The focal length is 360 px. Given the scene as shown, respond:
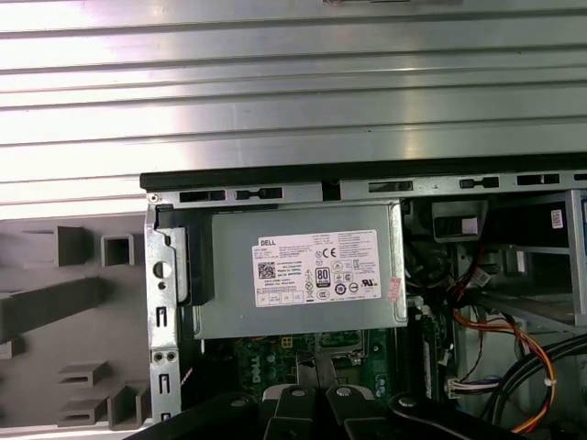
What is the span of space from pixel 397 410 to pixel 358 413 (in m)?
0.011

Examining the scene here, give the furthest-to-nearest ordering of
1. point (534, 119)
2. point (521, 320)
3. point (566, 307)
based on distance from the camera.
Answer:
point (534, 119), point (521, 320), point (566, 307)

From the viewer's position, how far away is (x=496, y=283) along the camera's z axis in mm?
368

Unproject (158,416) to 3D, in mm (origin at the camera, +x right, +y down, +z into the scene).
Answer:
(-77, 109, 203)

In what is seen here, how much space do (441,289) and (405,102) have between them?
0.201m

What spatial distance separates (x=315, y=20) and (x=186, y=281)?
0.325 meters

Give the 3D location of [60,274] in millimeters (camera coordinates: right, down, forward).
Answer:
(-240, 51, 369)

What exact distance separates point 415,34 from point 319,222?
293 millimetres

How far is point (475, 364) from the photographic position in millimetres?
356

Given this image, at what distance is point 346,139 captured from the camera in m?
0.388

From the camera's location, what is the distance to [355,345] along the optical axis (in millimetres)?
358

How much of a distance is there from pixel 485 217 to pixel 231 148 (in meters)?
0.256

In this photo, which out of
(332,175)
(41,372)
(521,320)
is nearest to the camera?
(332,175)

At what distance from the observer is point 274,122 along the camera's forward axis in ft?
1.269

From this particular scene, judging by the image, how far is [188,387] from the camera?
0.732 ft

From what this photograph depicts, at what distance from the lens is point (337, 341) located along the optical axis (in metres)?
0.359

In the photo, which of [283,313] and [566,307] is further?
[566,307]

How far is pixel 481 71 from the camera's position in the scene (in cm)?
39.4

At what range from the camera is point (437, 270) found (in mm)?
367

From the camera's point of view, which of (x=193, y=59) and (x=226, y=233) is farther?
(x=193, y=59)

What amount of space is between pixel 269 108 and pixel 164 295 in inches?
9.81

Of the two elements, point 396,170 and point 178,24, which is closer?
point 396,170

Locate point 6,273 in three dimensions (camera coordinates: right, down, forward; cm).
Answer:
(-29.5, 5.1, 36.8)
